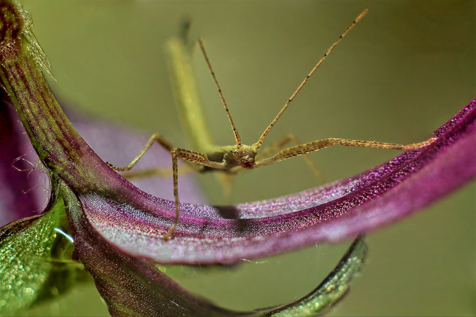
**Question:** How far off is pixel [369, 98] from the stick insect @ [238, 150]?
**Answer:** Around 1.3 centimeters.

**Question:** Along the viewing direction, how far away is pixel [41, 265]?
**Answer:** Around 3.4 centimeters.

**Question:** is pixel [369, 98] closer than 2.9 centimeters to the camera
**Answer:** No.

